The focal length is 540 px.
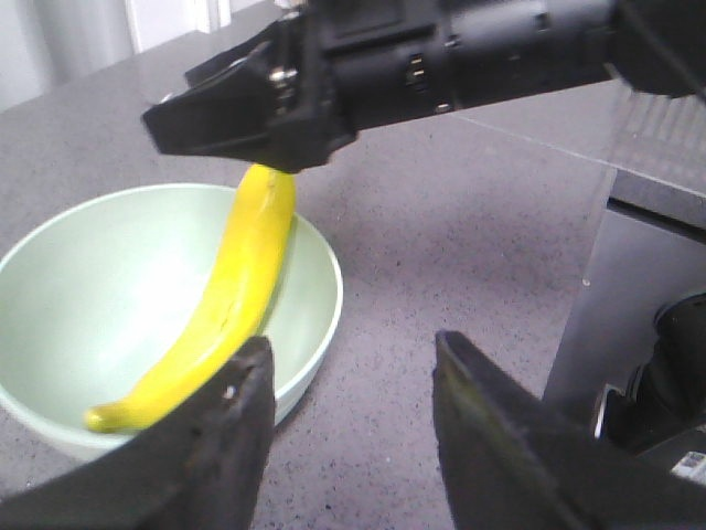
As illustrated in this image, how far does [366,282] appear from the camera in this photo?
459mm

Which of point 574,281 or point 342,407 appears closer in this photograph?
point 342,407

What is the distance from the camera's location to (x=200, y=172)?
551 mm

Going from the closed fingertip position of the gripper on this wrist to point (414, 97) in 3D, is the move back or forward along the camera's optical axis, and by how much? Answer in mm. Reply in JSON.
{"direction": "forward", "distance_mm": 118}

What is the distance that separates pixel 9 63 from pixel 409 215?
48.8 cm

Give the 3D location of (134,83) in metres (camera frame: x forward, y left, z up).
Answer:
(0.672, 0.269, 0.196)

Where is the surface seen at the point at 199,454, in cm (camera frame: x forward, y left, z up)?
(6.7, 1.9, -2.6)

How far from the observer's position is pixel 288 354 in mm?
358

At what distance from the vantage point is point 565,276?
487 mm

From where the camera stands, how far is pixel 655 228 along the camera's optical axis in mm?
676

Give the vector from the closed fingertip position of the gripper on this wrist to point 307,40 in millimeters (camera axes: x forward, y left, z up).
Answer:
(109, 19, 117)

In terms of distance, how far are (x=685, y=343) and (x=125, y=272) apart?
16.08 inches

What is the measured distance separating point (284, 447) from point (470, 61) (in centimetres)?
25.2

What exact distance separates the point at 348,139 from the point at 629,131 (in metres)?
0.576

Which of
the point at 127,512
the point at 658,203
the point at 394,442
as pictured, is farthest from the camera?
the point at 658,203

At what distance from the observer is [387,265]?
18.77 inches

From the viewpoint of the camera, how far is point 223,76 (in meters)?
0.226

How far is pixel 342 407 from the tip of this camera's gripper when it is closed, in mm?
262

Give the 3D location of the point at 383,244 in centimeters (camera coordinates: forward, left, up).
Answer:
(49.7, -2.7, -0.1)

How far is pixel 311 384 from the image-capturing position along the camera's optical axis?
0.377m

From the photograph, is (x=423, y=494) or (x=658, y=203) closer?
(x=423, y=494)

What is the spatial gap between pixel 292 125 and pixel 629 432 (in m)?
0.396

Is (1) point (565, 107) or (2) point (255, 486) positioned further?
(1) point (565, 107)

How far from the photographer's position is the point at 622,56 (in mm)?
216

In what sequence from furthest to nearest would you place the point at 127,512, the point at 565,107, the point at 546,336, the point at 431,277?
the point at 565,107, the point at 431,277, the point at 546,336, the point at 127,512

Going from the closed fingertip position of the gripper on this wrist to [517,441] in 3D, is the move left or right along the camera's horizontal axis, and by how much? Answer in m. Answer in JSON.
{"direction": "right", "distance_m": 0.022}

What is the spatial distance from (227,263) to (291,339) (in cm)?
6.7
